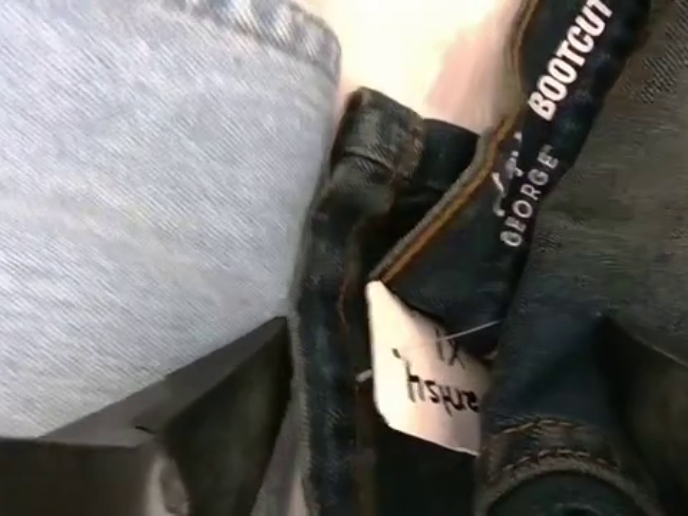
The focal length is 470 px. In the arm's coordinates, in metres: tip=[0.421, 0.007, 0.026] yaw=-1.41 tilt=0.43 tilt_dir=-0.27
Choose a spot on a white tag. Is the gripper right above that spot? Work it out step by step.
White tag: at (430, 376)
Going straight down, the gripper lands at: (433, 336)
Offset right in the image ≈ -0.002 m
Offset up in the image ≈ -0.010 m
Image right, in the arm's axes = (cos(yaw), sin(yaw)) = (cos(-1.41), sin(-1.41)) = (0.160, -0.987)
Image up, in the arm's axes = (-sin(yaw), cos(yaw)) = (0.987, 0.160)
Move = offset right · image right + offset up · image up = -0.002 · (0.160, -0.987) + (-0.010) · (0.987, 0.160) = (-0.010, 0.000) m
Target = tip + move = (0.421, 0.007) + (-0.010, 0.000) = (0.411, 0.007) m
Length of the move = √((-0.010)² + 0.000²) = 0.010 m
Lined up (within 0.02 m)? 0.010 < 0.02, so yes
